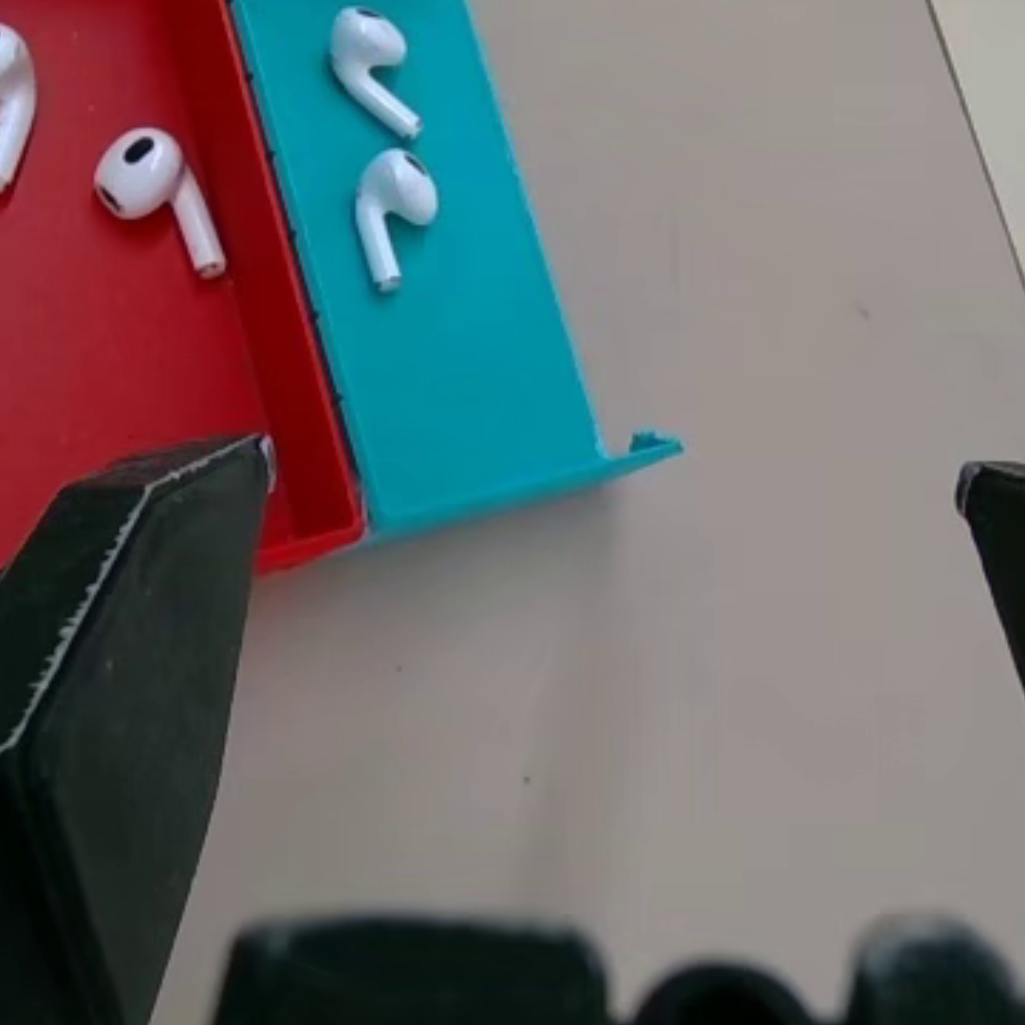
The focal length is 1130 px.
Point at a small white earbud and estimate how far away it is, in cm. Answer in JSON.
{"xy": [394, 186], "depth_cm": 24.5}
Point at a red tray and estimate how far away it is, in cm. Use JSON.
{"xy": [27, 340], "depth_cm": 20.6}
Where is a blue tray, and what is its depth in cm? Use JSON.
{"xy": [456, 371], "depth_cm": 25.0}
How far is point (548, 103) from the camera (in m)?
0.29
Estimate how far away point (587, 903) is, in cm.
23.2
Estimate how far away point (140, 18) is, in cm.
23.4
